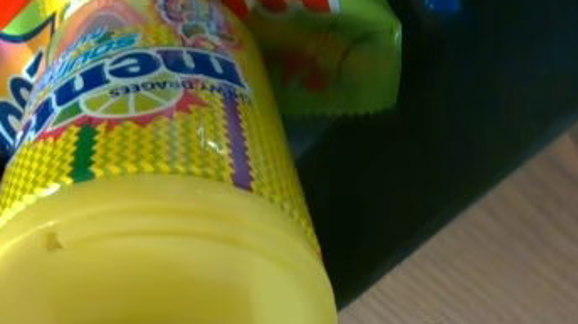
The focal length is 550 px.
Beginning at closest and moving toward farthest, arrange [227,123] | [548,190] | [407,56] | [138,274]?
1. [138,274]
2. [227,123]
3. [407,56]
4. [548,190]

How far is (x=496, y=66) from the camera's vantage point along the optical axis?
4.72 inches

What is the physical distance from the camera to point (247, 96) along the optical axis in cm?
9.5

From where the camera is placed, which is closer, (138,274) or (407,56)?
(138,274)

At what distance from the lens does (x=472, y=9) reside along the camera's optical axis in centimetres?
14.4

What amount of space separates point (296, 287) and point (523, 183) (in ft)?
0.44

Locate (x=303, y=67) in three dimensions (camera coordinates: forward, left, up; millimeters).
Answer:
(147, -3, 25)

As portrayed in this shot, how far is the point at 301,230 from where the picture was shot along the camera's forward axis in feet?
0.26

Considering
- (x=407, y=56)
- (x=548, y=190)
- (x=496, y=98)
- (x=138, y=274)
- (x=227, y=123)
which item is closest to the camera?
(x=138, y=274)

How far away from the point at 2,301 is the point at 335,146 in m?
0.10

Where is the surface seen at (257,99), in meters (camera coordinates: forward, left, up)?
(0.098, 0.006, 0.011)

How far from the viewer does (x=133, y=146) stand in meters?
0.07

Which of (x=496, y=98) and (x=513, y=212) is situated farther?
(x=513, y=212)

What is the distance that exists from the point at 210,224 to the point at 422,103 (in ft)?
0.27

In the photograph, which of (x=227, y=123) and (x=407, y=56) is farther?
(x=407, y=56)

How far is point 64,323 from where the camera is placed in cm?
6.2

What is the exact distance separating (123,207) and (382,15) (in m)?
0.10

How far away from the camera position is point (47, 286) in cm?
6.3

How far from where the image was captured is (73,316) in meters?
0.06

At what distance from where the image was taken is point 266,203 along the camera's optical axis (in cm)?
7.6

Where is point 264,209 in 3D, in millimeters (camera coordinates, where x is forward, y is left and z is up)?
(75, 4, -6)

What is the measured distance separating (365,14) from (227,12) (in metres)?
0.04

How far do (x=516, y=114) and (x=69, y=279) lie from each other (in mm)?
81
